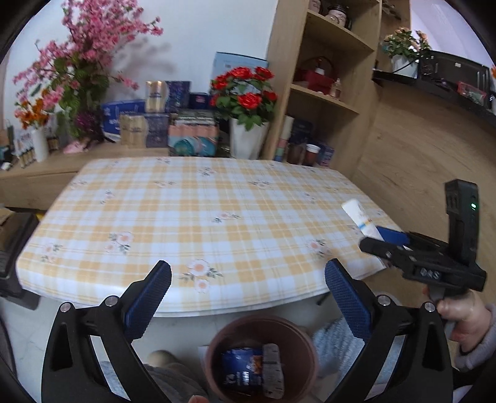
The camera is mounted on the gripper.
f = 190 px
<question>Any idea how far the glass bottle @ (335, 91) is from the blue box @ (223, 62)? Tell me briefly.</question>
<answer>Approximately 0.577 m.</answer>
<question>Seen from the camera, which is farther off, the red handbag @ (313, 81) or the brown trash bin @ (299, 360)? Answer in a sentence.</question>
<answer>The red handbag is the farther one.</answer>
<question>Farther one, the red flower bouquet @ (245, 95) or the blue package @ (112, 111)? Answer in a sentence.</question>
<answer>The blue package lies farther out.</answer>
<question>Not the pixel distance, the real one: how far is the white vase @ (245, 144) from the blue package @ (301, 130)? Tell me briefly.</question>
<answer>Just about 0.474 m.</answer>
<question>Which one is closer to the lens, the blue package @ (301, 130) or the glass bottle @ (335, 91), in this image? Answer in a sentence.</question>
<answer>The glass bottle is in front.</answer>
